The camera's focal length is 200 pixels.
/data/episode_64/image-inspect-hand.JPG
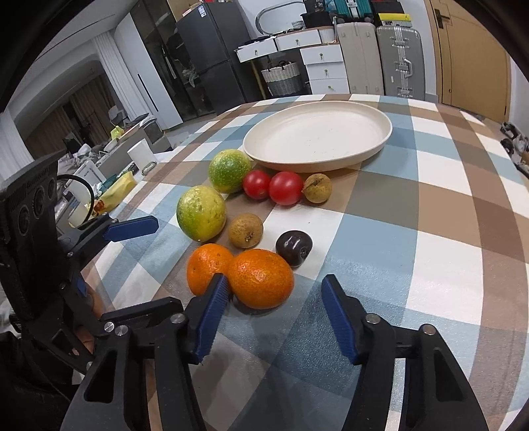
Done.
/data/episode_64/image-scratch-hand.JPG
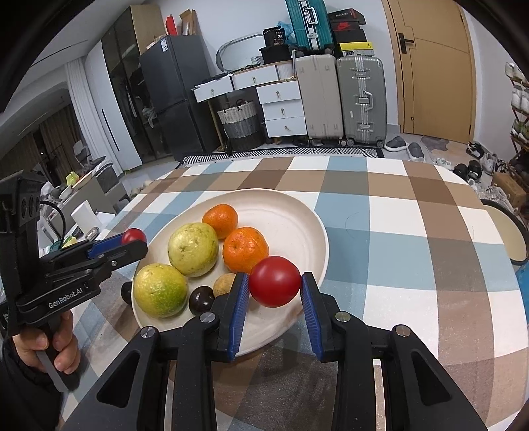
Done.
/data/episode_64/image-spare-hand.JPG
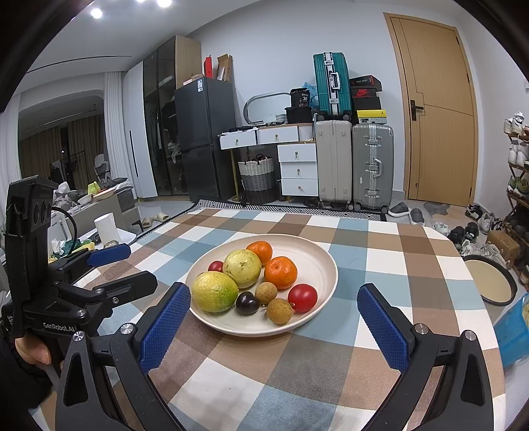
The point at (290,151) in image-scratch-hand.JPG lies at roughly 165.4 cm from the camera.
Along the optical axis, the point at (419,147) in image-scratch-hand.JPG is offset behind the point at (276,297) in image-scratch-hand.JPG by 109.8 cm.
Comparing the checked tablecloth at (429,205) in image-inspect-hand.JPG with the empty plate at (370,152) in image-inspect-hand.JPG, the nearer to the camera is the checked tablecloth.
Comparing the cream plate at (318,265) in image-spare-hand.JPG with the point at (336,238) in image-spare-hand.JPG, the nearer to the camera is the cream plate at (318,265) in image-spare-hand.JPG.
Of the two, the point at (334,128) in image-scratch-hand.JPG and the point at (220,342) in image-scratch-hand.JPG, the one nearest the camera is the point at (220,342) in image-scratch-hand.JPG.
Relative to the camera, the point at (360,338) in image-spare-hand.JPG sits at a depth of 18.2 cm.
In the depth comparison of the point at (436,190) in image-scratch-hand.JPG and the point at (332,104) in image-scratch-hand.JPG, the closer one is the point at (436,190) in image-scratch-hand.JPG.
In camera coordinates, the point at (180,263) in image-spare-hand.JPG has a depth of 35.8 cm.
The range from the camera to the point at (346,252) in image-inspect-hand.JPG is 15.0 cm.
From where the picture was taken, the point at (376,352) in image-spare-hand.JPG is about 16.0 cm away.
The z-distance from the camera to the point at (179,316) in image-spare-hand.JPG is 8.7 cm.
